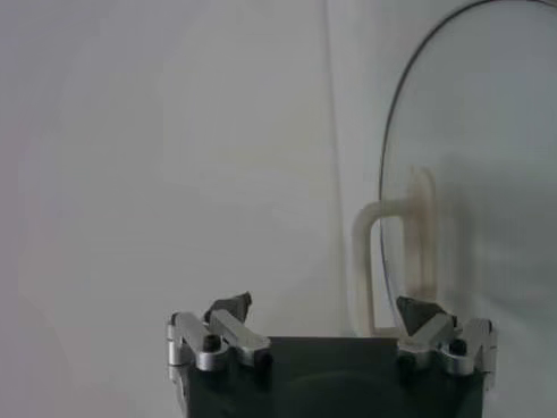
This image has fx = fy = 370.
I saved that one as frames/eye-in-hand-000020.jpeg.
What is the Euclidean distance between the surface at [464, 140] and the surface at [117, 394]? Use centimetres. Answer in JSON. {"value_cm": 63}
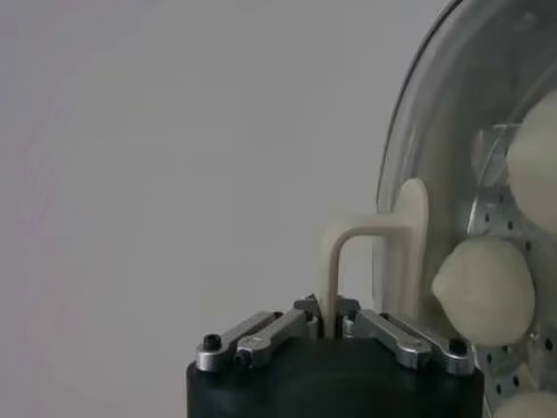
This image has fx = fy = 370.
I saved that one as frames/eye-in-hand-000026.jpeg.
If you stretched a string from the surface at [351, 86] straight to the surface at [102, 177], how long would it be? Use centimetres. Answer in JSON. {"value_cm": 35}
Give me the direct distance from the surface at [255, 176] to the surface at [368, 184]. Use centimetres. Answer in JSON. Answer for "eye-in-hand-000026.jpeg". {"value_cm": 16}
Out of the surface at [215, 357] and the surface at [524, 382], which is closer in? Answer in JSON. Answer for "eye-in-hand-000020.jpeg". {"value": "surface at [215, 357]"}
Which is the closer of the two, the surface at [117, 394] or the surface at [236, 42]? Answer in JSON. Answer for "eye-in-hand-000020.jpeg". {"value": "surface at [236, 42]"}
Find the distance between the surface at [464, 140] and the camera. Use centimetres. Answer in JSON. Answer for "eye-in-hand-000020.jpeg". {"value_cm": 20}
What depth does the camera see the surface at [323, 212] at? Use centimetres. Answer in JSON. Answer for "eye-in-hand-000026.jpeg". {"value_cm": 54}
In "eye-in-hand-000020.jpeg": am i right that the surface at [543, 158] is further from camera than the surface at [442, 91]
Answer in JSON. {"value": false}
